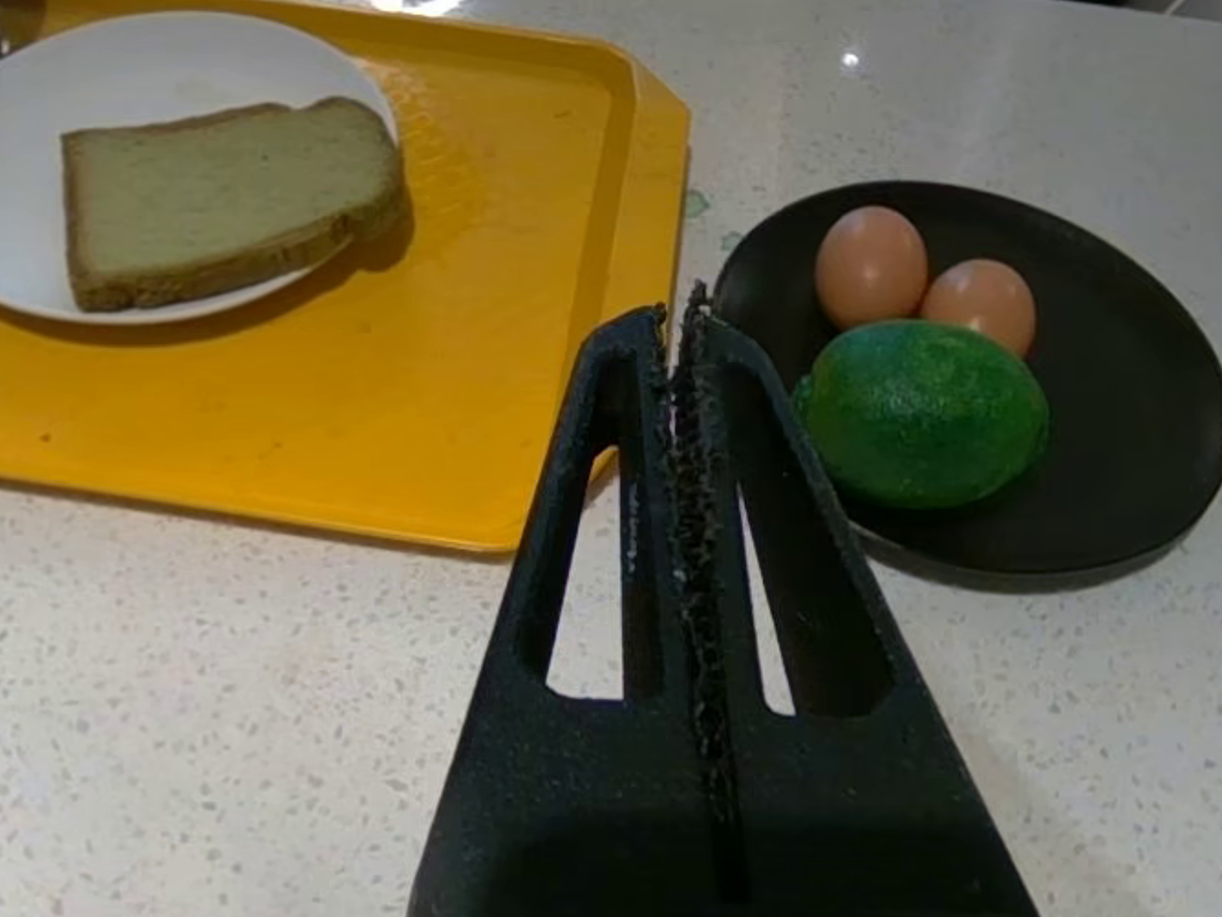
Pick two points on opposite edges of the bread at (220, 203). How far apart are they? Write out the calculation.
Physical size: about 13.2 cm
Edges: (66, 225), (401, 178)
Apparent size = sqrt((401 - 66)^2 + (225 - 178)^2) = 338 px
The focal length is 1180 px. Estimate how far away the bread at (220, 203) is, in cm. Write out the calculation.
Distance = focal length * physical size / apparent size = 1180 * 13.2 / 338 = 46.1 cm
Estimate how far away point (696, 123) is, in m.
0.571
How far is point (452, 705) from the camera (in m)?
0.380
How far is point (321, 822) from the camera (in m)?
0.353
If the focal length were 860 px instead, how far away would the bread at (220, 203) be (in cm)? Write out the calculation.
Distance = focal length * physical size / apparent size = 860 * 13.2 / 338 = 33.6 cm
